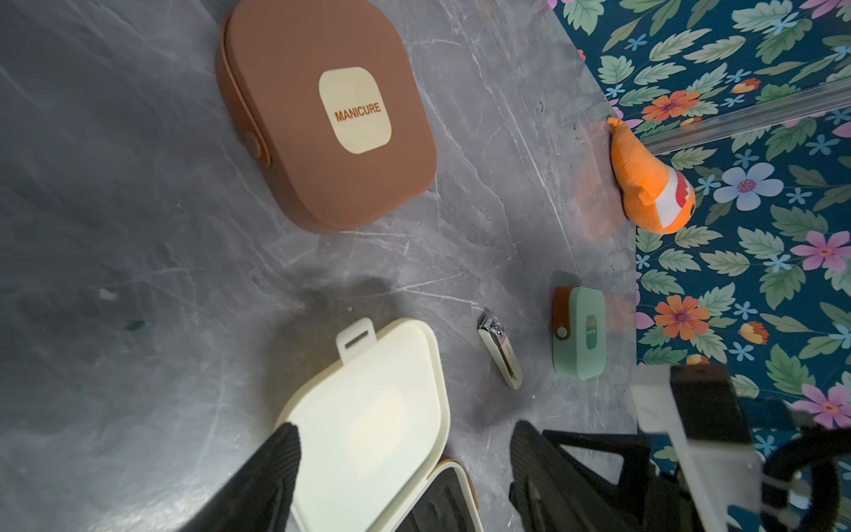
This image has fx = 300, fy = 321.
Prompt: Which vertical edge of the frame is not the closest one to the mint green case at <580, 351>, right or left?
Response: Left.

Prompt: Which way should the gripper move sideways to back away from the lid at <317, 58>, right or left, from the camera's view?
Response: Right.

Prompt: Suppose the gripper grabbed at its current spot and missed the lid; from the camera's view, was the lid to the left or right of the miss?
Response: Left.

